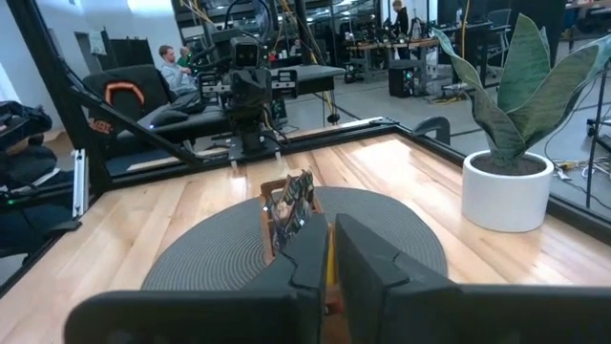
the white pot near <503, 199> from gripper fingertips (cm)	34.1
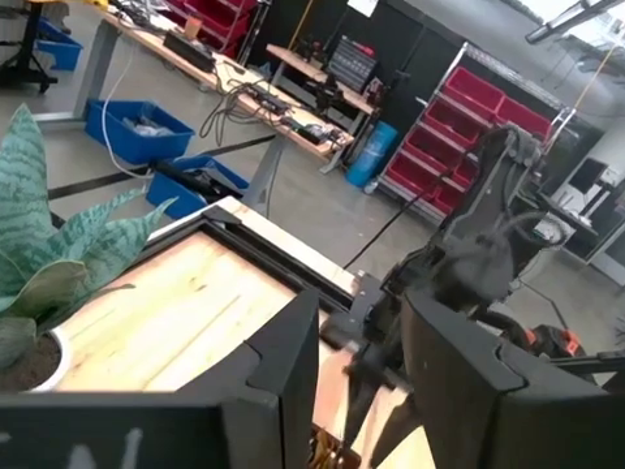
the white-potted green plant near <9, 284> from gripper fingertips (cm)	29.7
